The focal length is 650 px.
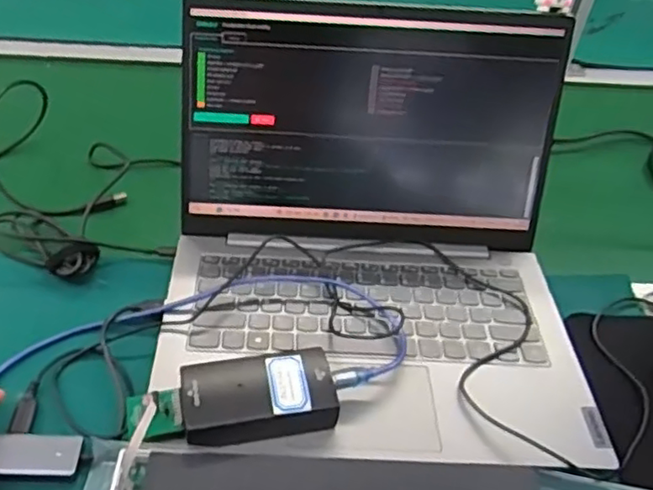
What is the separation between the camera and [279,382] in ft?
1.446

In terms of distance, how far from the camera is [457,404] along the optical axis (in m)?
0.482

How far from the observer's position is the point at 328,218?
59.6 cm

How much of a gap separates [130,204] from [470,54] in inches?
14.03

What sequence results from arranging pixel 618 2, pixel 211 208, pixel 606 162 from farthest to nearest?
pixel 618 2, pixel 606 162, pixel 211 208

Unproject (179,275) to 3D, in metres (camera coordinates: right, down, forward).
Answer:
(-0.126, 0.026, 0.545)

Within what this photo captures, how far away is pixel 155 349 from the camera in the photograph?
48.5 cm

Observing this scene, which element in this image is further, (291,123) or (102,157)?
(102,157)

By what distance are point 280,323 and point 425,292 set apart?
0.430 ft

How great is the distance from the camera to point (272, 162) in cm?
57.4

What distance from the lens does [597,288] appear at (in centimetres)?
59.8

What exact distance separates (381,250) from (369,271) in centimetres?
3.3

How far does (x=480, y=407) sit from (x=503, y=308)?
0.109m

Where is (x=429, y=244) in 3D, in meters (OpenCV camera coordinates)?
(0.095, -0.001, 0.610)

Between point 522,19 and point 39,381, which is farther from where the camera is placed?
point 522,19

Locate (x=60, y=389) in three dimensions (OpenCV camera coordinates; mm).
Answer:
(-195, 106, 463)

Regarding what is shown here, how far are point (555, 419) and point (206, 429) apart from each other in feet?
0.839

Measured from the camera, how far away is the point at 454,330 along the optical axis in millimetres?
535

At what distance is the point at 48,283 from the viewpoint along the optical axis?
1.749ft

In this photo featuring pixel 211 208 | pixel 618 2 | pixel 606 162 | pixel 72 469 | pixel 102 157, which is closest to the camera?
pixel 72 469

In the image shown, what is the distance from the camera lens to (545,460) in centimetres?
44.9

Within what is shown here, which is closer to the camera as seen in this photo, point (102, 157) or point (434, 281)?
point (434, 281)

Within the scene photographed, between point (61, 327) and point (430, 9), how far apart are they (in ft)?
1.297
